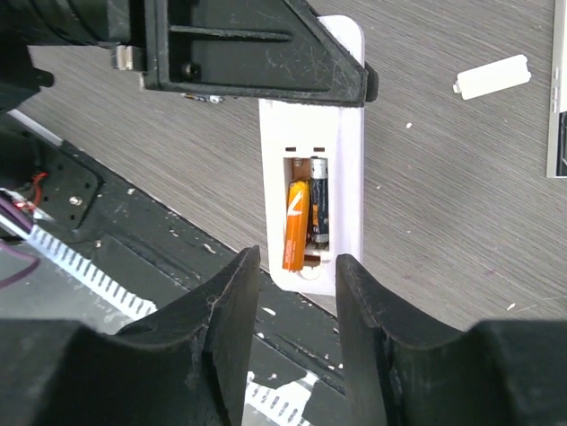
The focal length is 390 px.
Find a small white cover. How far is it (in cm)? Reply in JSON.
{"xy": [490, 76], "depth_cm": 33.5}
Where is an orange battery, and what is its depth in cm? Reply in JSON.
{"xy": [296, 225], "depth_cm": 18.6}
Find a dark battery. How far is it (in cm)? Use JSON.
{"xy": [318, 202], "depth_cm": 18.3}
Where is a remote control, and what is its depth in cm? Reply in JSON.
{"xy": [311, 126], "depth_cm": 17.3}
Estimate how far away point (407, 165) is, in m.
0.356
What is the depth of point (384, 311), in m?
0.088
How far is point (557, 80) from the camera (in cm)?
31.2
